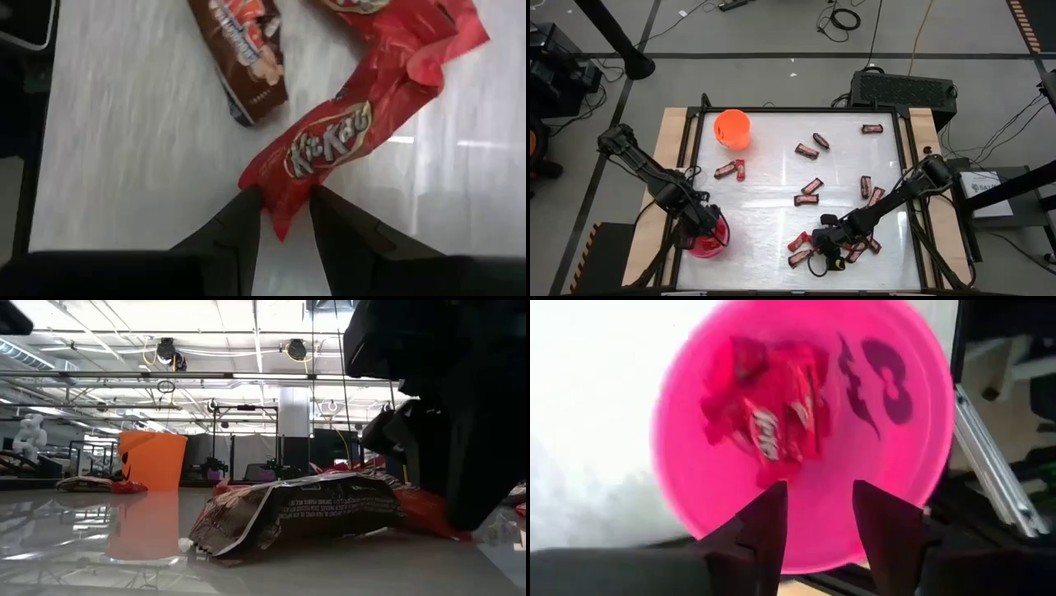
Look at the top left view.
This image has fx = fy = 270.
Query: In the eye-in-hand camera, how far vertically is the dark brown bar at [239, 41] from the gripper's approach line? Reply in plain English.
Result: The up/down move of the end effector in its own frame that lines it up with the dark brown bar at [239, 41] is 2.3 inches up.
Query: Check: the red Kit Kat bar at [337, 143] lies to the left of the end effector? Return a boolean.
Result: False
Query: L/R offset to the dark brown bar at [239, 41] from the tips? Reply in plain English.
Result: In the left-right direction, the dark brown bar at [239, 41] is displaced from the claw by 0.7 inches to the left.
